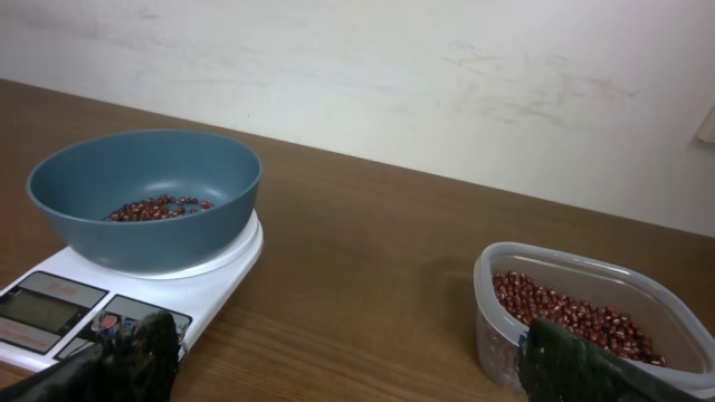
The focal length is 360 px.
Q: Is the spot at pixel (463, 323) further back in the scene than the spot at pixel (165, 380)?
Options: No | Yes
A: Yes
Q: How much larger is the depth of the spot at pixel (164, 46) than that of the spot at pixel (75, 279)?
Options: 35 cm | 4 cm | 8 cm | 16 cm
A: 35 cm
Q: Say the depth of the spot at pixel (400, 166).
Options: 133 cm | 63 cm
A: 63 cm
Q: Could you estimate how far the spot at pixel (534, 56) is from the camera?
Options: 24 cm | 51 cm | 237 cm | 110 cm
A: 51 cm
Q: Need depth of the spot at pixel (381, 295) from the camera.
Options: 17 cm | 35 cm
A: 35 cm
